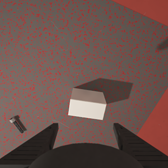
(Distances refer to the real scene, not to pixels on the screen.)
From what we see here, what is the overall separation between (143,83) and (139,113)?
7.4cm

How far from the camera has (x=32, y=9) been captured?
0.740 feet

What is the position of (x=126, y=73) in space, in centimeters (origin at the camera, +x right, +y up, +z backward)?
(8.8, 2.1, -26.6)

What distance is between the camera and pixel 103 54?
0.253 m

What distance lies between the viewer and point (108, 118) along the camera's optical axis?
304 millimetres

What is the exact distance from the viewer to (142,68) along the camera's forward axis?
262 millimetres

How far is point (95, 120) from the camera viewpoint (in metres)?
0.307

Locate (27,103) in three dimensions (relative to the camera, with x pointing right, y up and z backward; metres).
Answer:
(-0.127, -0.043, -0.292)

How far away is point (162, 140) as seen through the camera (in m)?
0.327

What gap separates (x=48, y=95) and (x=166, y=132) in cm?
29.1

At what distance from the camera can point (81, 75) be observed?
0.880ft

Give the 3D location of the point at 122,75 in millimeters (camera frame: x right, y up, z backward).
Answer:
(80, 18, -267)

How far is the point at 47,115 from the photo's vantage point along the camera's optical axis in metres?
0.303

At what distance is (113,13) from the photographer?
0.227 meters
